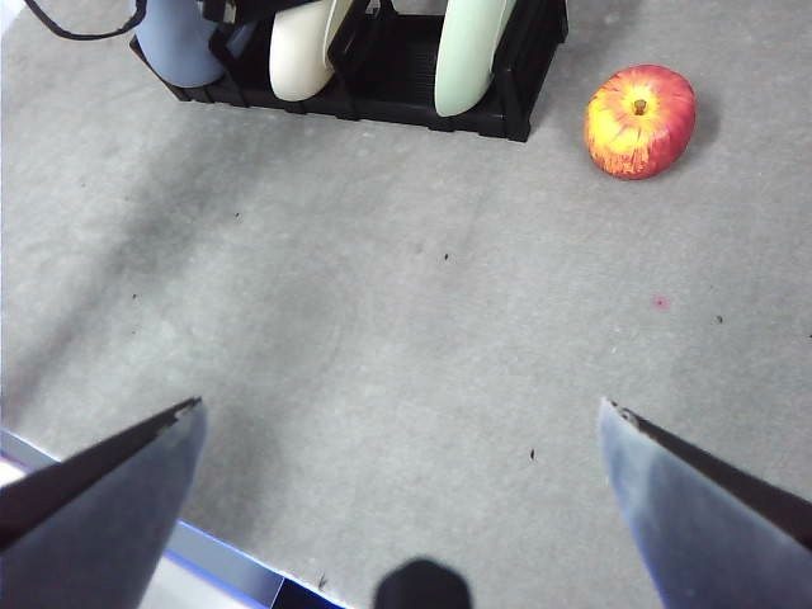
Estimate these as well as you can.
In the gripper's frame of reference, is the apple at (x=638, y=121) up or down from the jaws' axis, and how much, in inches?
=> Go 1.9 in up.
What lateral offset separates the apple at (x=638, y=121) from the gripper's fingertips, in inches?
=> Roughly 5.7 in to the right.
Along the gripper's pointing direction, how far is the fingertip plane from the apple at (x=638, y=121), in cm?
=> Approximately 27.7 cm.
